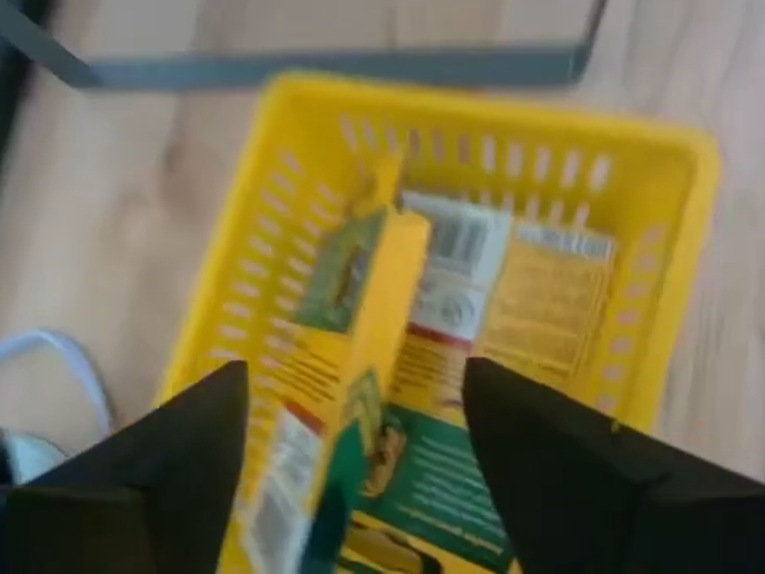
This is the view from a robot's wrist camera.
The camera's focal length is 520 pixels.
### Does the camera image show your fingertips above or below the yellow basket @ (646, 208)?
The fingertips appear below the yellow basket @ (646, 208) in the camera image.

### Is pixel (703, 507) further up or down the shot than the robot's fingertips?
Pixel (703, 507) is further down in the shot.

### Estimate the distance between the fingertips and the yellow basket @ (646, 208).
8.2 centimeters, roughly.

